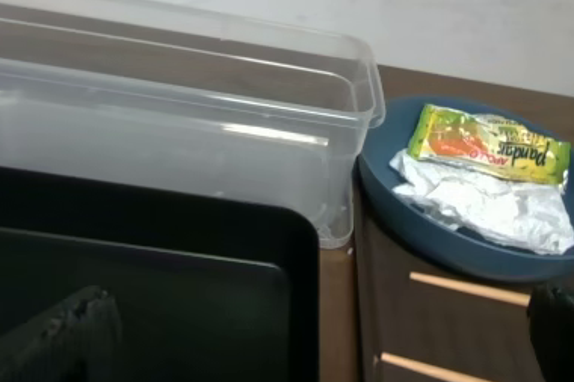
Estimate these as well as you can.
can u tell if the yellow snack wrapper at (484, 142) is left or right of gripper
Confirmed: right.
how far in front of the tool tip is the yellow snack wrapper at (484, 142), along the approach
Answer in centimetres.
Still 32.2 cm.
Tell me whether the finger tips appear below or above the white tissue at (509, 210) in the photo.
In the photo, the finger tips are below the white tissue at (509, 210).
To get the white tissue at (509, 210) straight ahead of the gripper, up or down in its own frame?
To aim directly at the white tissue at (509, 210), the end effector must shift, in its own frame, down.
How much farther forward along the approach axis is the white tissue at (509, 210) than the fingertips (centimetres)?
The white tissue at (509, 210) is 24.0 cm ahead.
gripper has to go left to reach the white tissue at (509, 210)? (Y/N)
N
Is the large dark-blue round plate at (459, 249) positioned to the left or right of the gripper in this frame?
Confirmed: right.
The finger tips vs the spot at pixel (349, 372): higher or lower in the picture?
In the picture, the finger tips appear higher than the spot at pixel (349, 372).
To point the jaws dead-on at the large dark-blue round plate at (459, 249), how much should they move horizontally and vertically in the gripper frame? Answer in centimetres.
It's 8.9 cm right and 12.9 cm down in the gripper's frame.
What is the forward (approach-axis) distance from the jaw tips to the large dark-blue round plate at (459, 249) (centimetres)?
About 17.8 cm.
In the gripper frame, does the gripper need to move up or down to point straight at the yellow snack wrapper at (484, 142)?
For pointing at the yellow snack wrapper at (484, 142), the required vertical shift in the end effector's frame is down.
